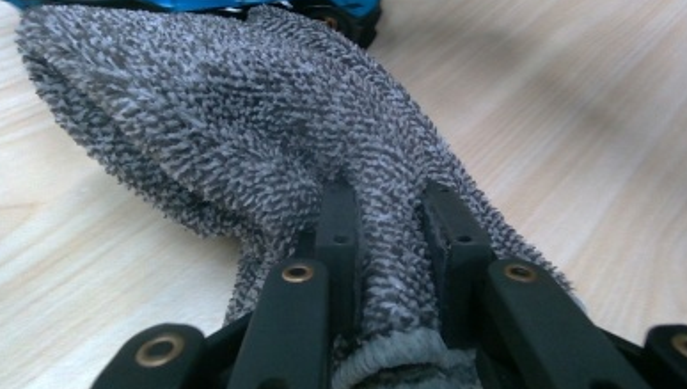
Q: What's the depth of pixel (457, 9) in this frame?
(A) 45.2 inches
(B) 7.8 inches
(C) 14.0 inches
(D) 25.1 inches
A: B
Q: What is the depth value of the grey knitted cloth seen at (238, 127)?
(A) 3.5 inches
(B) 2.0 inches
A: A
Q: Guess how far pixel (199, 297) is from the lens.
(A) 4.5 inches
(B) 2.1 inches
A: A
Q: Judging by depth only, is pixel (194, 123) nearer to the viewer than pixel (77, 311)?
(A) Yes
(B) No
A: A
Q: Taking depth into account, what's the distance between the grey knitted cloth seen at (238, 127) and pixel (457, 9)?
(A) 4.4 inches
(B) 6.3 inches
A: B
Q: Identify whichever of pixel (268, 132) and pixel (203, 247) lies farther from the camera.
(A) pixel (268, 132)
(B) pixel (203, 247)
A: B
